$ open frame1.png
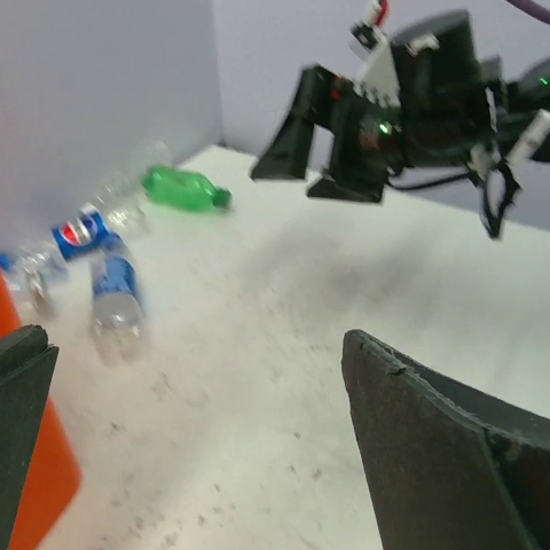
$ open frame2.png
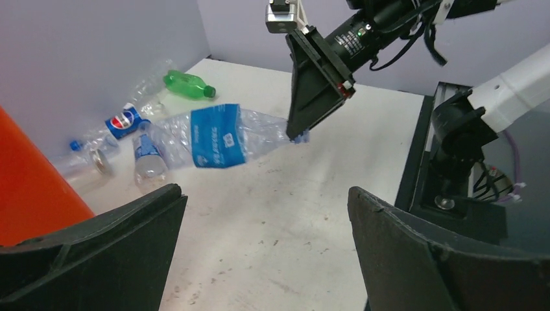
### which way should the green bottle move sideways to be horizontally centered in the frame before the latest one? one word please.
Right.

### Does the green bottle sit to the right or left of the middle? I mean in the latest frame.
Left.

